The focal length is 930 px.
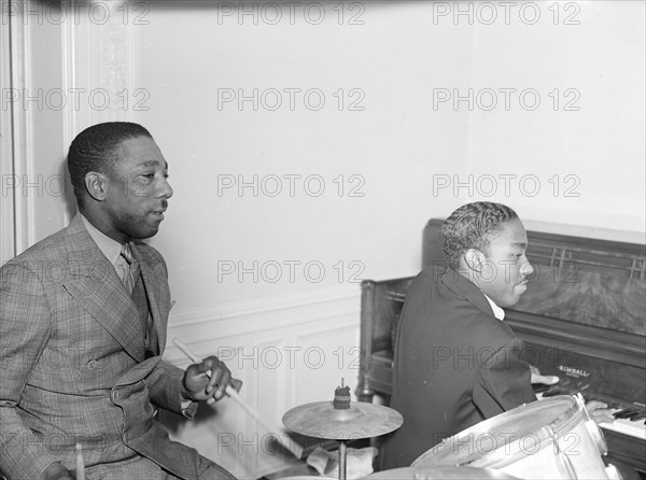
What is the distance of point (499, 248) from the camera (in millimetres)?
3180

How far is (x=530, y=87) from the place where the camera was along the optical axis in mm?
4812

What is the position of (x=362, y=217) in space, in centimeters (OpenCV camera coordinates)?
(20, -11, 475)

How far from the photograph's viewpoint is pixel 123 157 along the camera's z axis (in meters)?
2.98

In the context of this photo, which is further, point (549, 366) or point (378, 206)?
point (378, 206)

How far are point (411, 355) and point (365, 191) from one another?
1693mm

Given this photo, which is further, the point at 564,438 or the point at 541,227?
the point at 541,227

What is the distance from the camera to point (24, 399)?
2828mm

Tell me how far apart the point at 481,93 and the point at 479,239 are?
2015mm

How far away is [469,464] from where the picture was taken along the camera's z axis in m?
2.47

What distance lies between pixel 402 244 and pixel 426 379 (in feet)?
6.28

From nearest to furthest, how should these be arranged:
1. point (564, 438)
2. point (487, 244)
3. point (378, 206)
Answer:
1. point (564, 438)
2. point (487, 244)
3. point (378, 206)

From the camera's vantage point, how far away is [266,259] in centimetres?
438

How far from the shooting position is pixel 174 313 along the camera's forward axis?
159 inches

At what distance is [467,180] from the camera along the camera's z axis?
5.12m

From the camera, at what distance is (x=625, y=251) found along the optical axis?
394 cm

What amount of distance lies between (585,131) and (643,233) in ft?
1.96

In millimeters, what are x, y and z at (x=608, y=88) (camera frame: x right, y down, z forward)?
(1395, -738, 4523)

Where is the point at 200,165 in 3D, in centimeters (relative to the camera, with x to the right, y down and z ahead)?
(-54, -33, 407)

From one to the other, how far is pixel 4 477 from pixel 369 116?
2.61m

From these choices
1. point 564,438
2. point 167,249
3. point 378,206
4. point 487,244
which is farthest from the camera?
point 378,206

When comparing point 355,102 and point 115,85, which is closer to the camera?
point 115,85

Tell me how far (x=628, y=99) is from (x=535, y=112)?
1.67 feet
